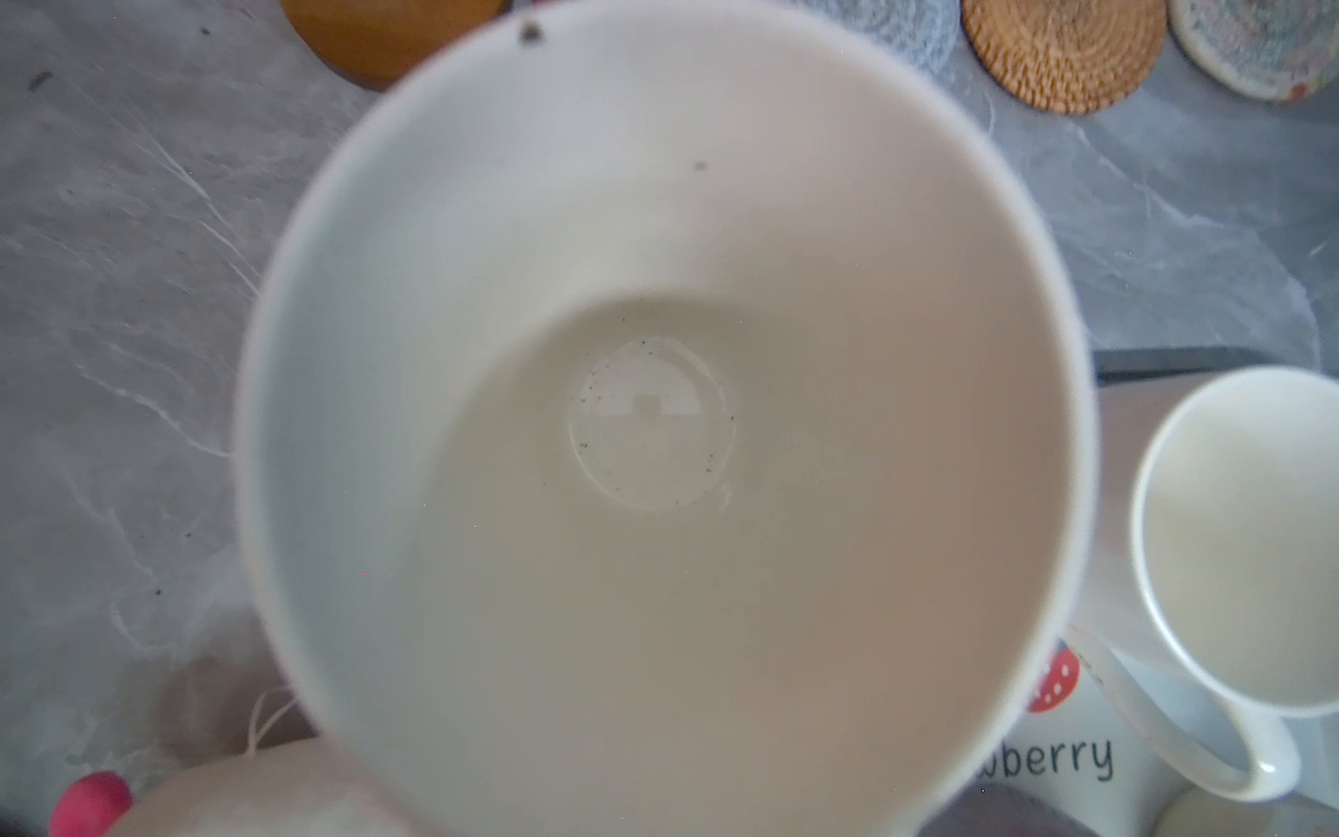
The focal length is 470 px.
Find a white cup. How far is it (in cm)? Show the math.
Position in the image: (1211, 585)
Opposite edges: (1203, 374), (1203, 786)
Span in the image = 786 − 374 = 412 px
True span ≈ 11.9 cm
Depth = focal length × true span ÷ span in the image = 470 × 11.9 ÷ 412 = 13.6 cm
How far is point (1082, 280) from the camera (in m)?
0.234
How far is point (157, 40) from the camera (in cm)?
22.7
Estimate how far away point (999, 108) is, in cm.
24.0
